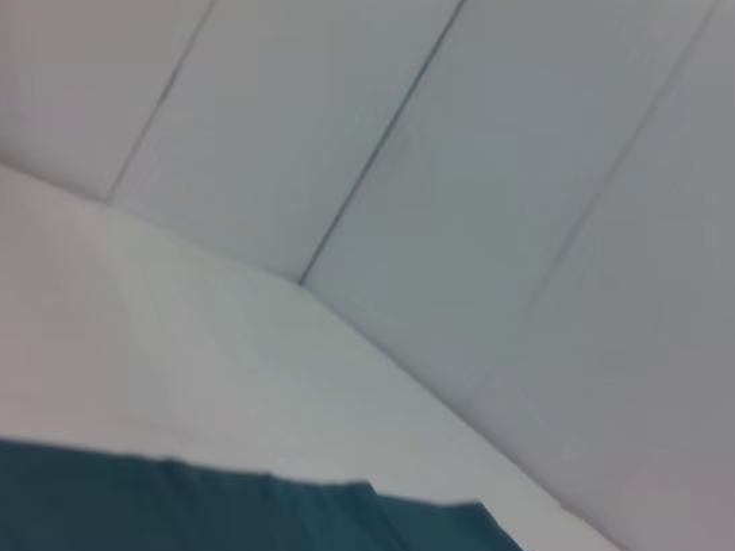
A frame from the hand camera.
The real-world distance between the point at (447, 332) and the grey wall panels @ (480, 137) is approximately 29.6 cm.
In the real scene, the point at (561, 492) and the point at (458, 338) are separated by 25.5 cm, point to point.
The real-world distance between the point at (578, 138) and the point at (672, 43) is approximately 16.1 cm.
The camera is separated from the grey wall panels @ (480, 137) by 122.6 cm.
